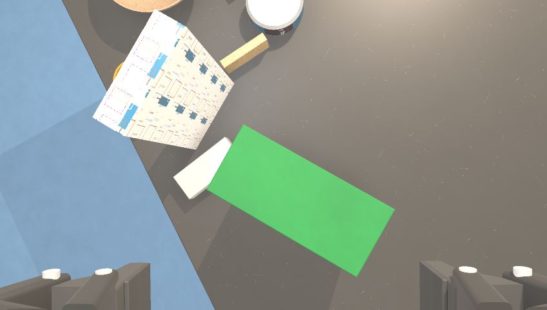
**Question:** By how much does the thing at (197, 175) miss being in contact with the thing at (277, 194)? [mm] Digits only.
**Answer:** 15

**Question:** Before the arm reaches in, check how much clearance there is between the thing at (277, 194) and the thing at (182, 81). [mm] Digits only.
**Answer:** 87

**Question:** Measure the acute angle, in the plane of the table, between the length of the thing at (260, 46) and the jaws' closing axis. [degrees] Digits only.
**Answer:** 32

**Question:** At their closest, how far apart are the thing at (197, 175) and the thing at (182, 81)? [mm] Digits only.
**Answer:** 17

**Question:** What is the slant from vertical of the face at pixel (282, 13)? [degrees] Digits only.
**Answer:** 90

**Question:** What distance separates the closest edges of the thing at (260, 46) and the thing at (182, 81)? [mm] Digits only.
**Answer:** 8

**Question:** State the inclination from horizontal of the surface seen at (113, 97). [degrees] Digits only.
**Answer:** 0

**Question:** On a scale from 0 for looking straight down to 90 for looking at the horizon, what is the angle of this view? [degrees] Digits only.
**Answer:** 5

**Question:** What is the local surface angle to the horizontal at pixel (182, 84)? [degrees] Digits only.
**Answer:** 90

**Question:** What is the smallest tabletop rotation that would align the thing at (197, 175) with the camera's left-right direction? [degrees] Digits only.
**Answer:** 37

